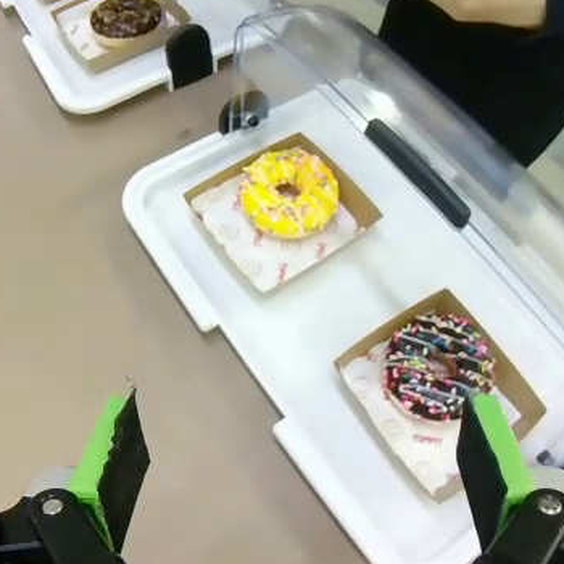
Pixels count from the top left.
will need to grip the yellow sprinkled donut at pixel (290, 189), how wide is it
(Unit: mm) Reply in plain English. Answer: Side to side, the width of the yellow sprinkled donut at pixel (290, 189) is about 92 millimetres.
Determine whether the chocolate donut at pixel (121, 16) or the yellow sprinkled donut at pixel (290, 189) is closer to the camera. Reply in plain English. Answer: Of the chocolate donut at pixel (121, 16) and the yellow sprinkled donut at pixel (290, 189), the shallower in depth is the yellow sprinkled donut.
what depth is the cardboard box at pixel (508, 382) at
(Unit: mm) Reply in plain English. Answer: In this image, the depth of the cardboard box at pixel (508, 382) is roughly 477 millimetres.
